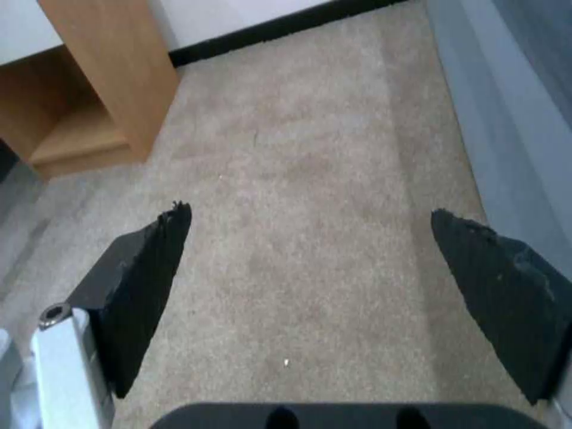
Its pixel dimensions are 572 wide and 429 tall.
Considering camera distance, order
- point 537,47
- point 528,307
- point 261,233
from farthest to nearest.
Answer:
point 261,233
point 537,47
point 528,307

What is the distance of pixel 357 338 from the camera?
1.498 ft

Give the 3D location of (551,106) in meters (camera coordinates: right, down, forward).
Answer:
(0.271, -0.086, 0.295)

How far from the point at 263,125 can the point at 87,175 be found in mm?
575

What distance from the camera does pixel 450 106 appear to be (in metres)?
0.639

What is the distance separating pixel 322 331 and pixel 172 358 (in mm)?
274

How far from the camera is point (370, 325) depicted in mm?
462

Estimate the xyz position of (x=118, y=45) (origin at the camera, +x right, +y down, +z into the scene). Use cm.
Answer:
(-45.9, -35.6, 78.8)

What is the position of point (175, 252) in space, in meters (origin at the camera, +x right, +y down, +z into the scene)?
(-0.041, 0.009, 0.107)

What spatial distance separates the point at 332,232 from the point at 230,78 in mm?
599

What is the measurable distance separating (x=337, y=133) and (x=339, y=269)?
27.9 cm

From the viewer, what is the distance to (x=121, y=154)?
33.66 inches

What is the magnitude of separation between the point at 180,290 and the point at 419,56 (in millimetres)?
726

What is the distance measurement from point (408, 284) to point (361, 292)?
0.075 metres

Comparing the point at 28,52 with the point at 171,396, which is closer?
the point at 171,396

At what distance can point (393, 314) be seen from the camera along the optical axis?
1.510 ft

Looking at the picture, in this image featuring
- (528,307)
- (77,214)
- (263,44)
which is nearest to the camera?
(528,307)

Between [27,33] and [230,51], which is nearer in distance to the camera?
[27,33]

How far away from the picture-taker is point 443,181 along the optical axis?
0.553 metres

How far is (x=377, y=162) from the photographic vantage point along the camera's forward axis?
617 mm

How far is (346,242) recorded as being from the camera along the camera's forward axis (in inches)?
21.44

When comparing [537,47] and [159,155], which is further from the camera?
[159,155]

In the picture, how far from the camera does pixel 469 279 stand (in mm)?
99
